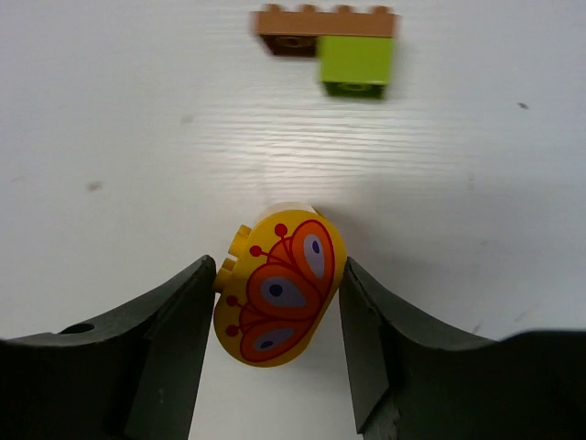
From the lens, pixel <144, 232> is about 21.5 cm away.
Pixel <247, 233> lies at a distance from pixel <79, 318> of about 16.7 cm.
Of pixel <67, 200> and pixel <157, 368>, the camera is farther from pixel <67, 200>.
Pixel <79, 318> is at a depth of 23.1 cm.
